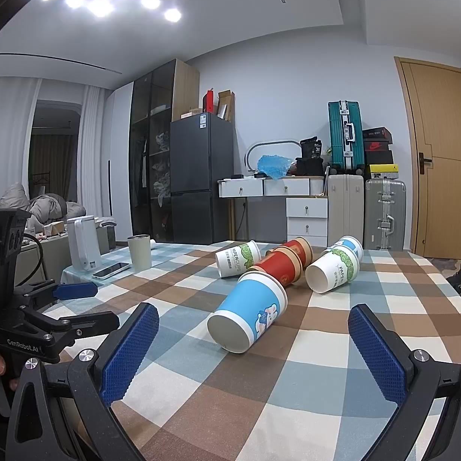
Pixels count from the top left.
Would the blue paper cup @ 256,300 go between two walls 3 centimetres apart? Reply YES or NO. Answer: NO
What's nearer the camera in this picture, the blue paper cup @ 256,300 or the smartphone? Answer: blue paper cup
